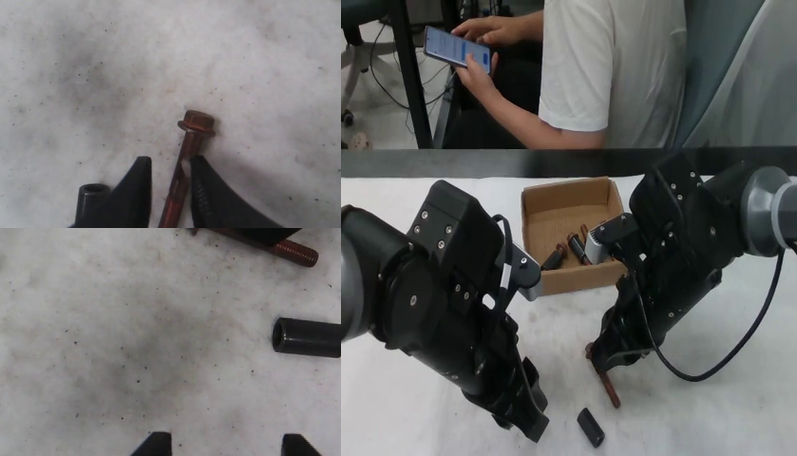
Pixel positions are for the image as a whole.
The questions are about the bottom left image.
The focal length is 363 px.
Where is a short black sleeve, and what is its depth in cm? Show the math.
Pixel: (310, 338)
Endpoints: (308, 355), (311, 321)
Size in pixels = sqrt((311 - 308)**2 + (355 - 321)**2) = 34 px
Real size ~ 1.7 cm
Distance = focal length * real size / size in pixels = 363 * 1.7 / 34 = 18.2 cm
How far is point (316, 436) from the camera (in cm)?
18.6
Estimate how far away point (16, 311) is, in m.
0.165
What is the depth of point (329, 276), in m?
0.200
